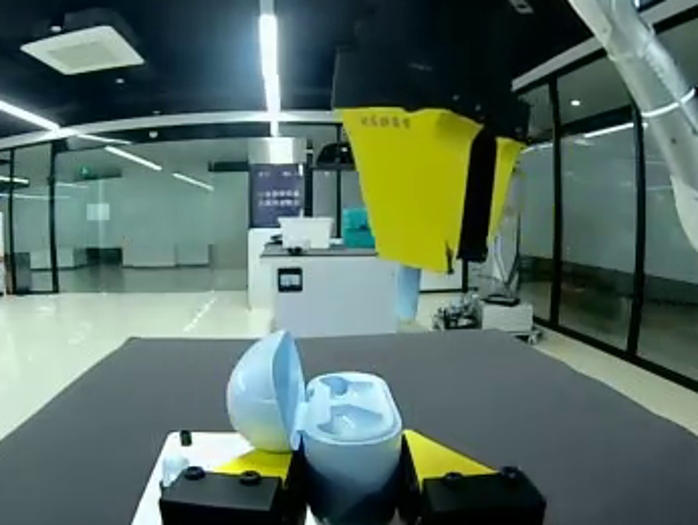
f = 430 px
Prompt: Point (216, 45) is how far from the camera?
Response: It's about 313.7 cm away.

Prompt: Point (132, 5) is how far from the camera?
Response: It's about 231.6 cm away.

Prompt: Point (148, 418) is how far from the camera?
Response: It's about 38.1 cm away.

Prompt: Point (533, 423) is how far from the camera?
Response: It's about 37.0 cm away.

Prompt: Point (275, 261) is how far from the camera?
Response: It's about 246.1 cm away.

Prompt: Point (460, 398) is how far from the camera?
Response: It's about 44.2 cm away.

